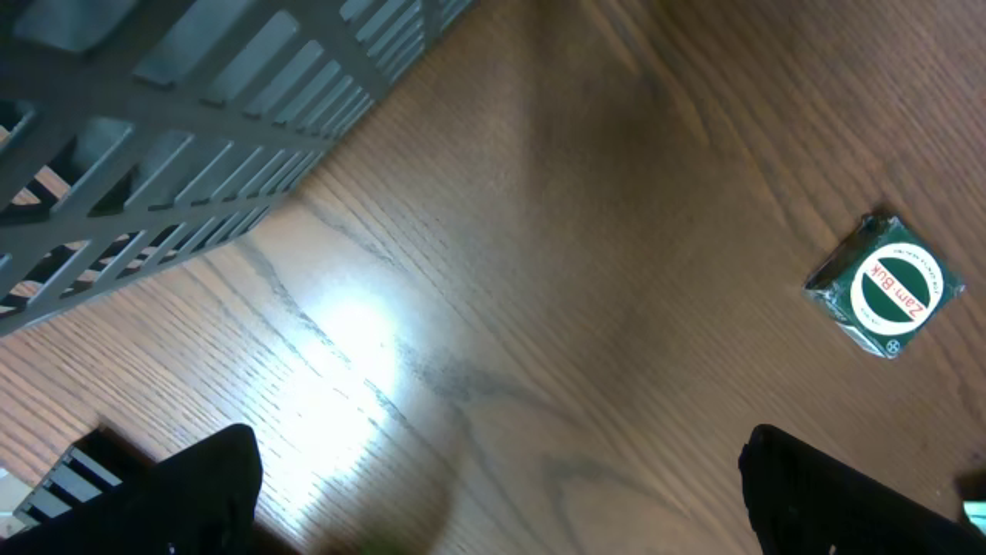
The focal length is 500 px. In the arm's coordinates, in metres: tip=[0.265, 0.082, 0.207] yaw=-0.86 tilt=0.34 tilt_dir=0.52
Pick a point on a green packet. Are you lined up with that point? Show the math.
Green packet: at (882, 285)
Going straight down, the gripper lands at: (472, 291)
Offset right in the picture ≈ 0.248 m
Offset up in the picture ≈ 0.008 m
Picture right, in the arm's axes = (cos(yaw), sin(yaw)) = (cos(-0.86), sin(-0.86)) = (0.652, -0.758)
Picture up, in the arm's axes = (-sin(yaw), cos(yaw)) = (0.758, 0.652)
Move = offset right × picture right + offset up × picture up = 0.248 × (0.652, -0.758) + 0.008 × (0.758, 0.652) = (0.168, -0.183) m
Goal = tip + move = (0.265, 0.082) + (0.168, -0.183) = (0.433, -0.101) m
Distance to move = √(0.168² + (-0.183)²) = 0.248 m
Lined up (within 0.02 m)? 0.248 ≥ 0.02, so no
